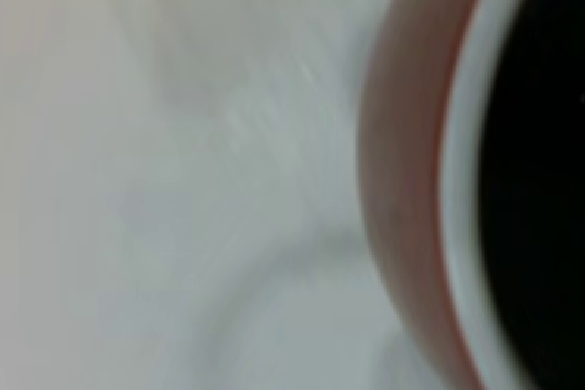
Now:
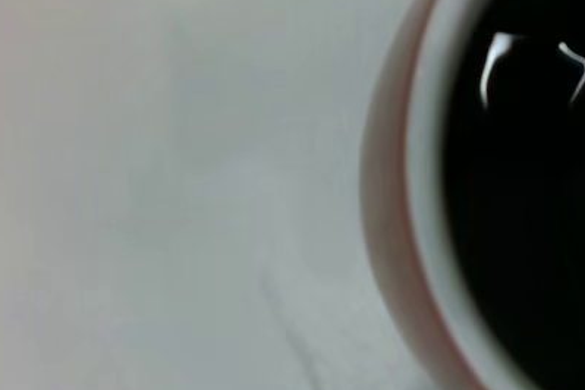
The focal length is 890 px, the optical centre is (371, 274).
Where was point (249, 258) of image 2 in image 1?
out of view
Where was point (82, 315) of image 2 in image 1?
out of view
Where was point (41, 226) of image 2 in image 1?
out of view
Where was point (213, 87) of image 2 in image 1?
out of view
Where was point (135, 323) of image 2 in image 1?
out of view
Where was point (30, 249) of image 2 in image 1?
out of view
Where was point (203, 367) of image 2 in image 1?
out of view
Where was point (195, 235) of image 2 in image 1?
out of view
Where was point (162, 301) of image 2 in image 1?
out of view
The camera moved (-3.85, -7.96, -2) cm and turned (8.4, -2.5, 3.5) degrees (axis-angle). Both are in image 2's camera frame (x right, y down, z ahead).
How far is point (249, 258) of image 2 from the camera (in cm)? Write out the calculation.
Match in image 1: out of view, so can't triangulate
Depth ≈ 19.6 cm
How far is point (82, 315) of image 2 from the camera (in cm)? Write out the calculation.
Match in image 1: out of view, so can't triangulate
Depth ≈ 19.6 cm
